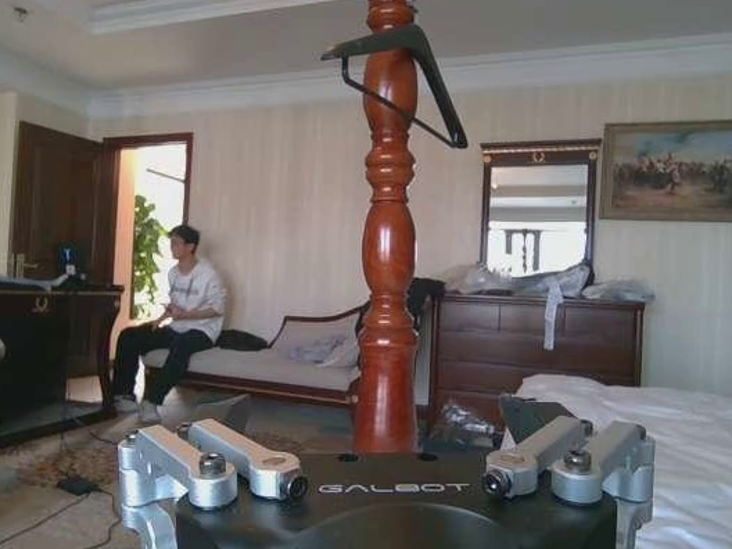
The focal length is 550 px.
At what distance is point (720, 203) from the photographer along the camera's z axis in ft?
11.008

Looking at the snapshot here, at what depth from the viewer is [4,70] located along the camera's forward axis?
3.921m

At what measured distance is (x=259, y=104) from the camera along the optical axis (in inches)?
169.90

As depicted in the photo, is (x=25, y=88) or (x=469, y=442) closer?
(x=469, y=442)

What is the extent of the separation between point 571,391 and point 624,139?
2.559m

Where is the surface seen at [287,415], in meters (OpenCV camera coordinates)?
(-0.525, 0.942, 3.633)

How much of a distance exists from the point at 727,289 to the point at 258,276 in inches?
123.67

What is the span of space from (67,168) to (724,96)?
186.21 inches

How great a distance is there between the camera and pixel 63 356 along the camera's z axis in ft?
9.780

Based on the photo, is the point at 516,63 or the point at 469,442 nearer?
the point at 469,442

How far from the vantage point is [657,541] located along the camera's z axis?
63.3 centimetres

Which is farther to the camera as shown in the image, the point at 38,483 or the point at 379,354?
the point at 38,483

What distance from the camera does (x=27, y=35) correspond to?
3617 millimetres

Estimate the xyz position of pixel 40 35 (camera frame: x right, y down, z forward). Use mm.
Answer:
(-2196, -1617, 3609)

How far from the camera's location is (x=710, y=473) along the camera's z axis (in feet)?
2.850

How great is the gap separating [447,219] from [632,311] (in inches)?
52.26

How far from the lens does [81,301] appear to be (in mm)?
3040
